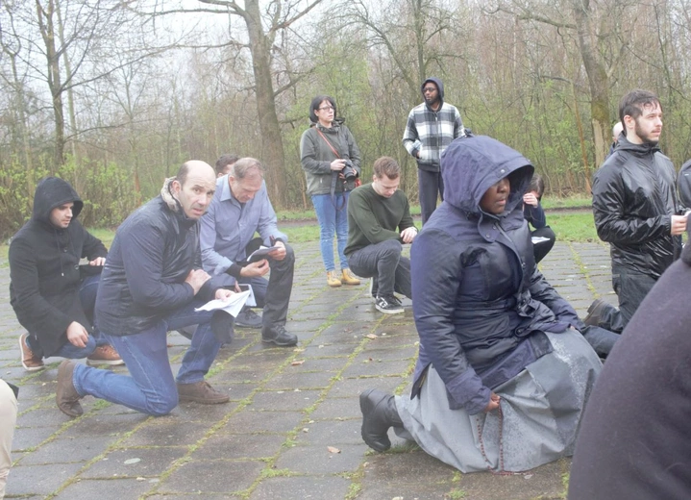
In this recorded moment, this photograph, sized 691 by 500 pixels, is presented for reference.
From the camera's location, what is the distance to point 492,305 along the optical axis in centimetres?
390

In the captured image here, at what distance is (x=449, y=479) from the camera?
3.84m

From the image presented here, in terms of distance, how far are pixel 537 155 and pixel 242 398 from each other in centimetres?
1656

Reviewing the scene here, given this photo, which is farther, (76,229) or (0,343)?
(0,343)

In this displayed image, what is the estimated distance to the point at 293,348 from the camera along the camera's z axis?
21.9 feet

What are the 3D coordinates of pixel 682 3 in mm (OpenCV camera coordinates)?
(7532, -5504, 19016)

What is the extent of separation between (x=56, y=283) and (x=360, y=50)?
15288 millimetres

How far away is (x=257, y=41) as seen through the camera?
835 inches

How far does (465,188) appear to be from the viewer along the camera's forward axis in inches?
145

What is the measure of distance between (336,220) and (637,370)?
315 inches

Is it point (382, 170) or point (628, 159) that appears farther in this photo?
point (382, 170)

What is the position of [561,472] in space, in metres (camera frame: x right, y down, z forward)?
(0.96, 0.98, 3.77)

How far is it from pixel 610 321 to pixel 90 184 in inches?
662

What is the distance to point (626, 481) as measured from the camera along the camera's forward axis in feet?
3.89

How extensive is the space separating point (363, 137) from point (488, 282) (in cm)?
1832

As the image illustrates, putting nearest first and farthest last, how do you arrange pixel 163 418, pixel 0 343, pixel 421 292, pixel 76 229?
pixel 421 292, pixel 163 418, pixel 76 229, pixel 0 343

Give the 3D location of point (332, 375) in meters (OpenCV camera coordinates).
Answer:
(-0.09, 0.85, 5.80)

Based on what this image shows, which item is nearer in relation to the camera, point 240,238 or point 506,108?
point 240,238

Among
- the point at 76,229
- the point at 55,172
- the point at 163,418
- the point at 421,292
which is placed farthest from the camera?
the point at 55,172

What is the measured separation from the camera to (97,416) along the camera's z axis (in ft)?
17.3

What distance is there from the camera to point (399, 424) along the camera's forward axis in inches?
162

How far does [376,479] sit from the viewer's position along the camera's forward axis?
3939mm

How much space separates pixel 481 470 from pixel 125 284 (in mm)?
2420
